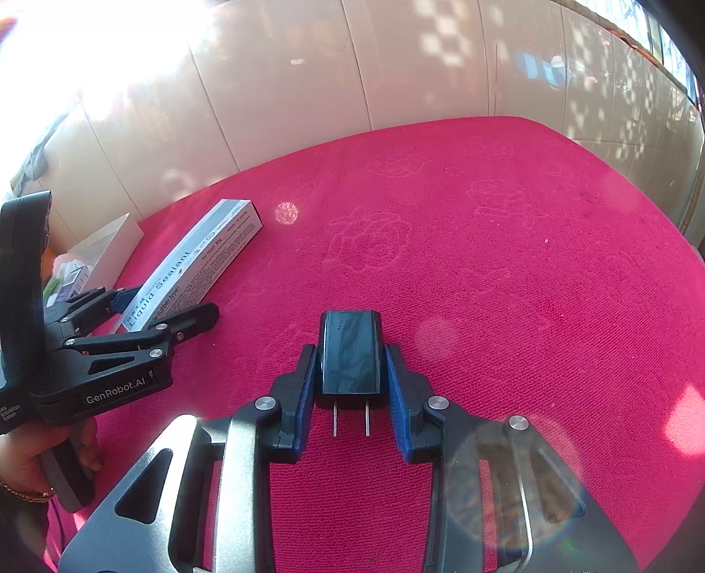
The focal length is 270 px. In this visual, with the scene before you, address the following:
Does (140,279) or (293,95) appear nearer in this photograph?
(140,279)

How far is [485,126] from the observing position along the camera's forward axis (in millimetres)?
283

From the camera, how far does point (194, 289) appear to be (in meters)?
0.177

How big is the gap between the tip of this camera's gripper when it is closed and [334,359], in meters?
0.022

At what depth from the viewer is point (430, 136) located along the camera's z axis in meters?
0.281

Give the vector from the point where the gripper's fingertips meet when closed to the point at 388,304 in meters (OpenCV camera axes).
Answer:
(0.020, -0.027, 0.019)

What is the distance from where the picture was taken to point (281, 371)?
0.137 m

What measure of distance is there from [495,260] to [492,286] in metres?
0.021

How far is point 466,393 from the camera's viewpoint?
10.8cm

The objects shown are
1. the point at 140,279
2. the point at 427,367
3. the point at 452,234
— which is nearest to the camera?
the point at 427,367

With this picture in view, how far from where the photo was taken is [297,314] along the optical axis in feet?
0.518

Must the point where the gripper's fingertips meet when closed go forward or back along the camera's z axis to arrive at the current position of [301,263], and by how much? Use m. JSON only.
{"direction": "forward", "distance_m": 0.056}

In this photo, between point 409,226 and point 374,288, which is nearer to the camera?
point 374,288

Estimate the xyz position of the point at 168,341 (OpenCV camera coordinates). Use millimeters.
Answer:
(-97, 29, 121)

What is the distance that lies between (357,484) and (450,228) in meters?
0.163

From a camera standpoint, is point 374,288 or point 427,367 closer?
point 427,367

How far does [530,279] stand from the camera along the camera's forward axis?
13.5cm

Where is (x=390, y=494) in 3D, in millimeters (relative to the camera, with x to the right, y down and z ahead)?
(17, 86, 88)

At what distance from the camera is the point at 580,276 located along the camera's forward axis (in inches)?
4.91

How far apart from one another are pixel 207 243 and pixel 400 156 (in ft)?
0.675

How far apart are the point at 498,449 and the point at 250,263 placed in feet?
0.639

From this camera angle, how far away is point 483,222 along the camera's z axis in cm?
17.2

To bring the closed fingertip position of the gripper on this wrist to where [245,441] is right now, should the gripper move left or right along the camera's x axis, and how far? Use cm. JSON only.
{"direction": "left", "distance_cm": 2.9}

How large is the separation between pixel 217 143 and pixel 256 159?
63 millimetres

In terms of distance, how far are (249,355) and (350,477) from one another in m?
0.088

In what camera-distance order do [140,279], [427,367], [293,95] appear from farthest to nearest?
1. [293,95]
2. [140,279]
3. [427,367]

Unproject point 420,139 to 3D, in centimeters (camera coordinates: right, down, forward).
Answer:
(8.3, -17.4, 27.8)
